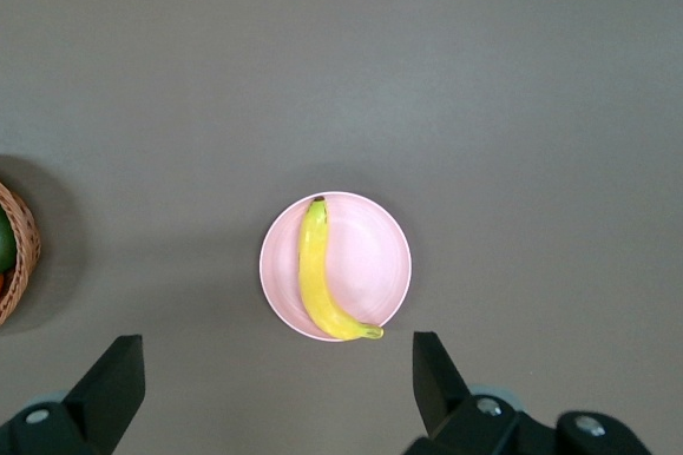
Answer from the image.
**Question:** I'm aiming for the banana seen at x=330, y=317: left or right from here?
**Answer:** Right.

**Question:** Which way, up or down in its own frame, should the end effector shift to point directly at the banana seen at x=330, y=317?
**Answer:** Down.

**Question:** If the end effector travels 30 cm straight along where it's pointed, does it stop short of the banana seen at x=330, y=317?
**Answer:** Yes.

